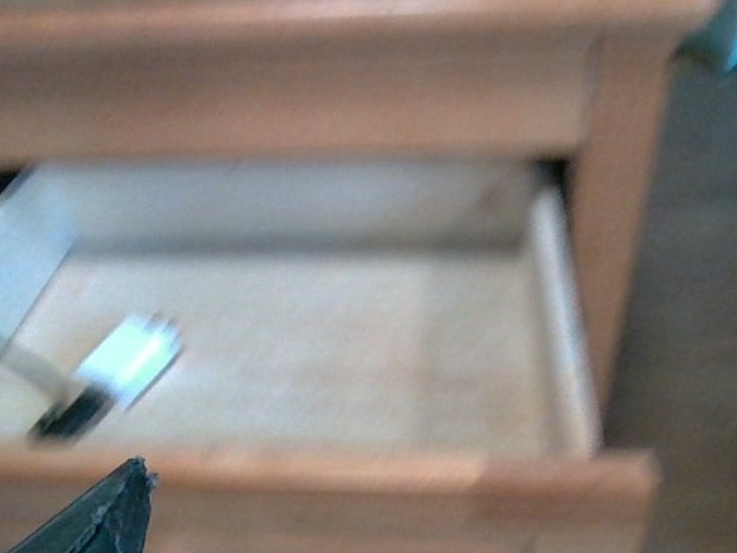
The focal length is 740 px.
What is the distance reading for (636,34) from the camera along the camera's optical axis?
1.146 ft

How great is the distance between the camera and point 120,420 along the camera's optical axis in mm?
409

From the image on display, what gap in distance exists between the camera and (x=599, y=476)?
233mm

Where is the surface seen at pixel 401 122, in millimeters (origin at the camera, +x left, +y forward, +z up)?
(-18, 394, 81)

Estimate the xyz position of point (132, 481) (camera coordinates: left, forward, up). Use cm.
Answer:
(3.1, 9.5, -2.7)

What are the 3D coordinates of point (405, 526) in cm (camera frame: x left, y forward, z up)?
(-1.3, 25.2, -8.7)

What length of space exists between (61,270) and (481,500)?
1.271ft

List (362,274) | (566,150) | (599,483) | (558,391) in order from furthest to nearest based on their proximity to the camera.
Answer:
1. (362,274)
2. (566,150)
3. (558,391)
4. (599,483)

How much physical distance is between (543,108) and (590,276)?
0.12m

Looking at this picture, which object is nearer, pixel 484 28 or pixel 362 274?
pixel 484 28

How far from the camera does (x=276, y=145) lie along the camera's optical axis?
40.8 cm

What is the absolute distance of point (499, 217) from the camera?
492 millimetres

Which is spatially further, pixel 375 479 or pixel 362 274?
pixel 362 274

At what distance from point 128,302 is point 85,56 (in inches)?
6.72

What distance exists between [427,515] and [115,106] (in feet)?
0.92

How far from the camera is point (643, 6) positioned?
0.34 m

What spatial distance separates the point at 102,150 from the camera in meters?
0.42

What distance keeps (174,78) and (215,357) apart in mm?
162

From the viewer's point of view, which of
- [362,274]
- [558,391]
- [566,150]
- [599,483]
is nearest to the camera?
[599,483]

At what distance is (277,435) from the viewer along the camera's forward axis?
39.3 centimetres

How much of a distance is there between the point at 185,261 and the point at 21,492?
0.27 m

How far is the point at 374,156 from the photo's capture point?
1.343 feet

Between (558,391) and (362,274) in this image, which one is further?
(362,274)
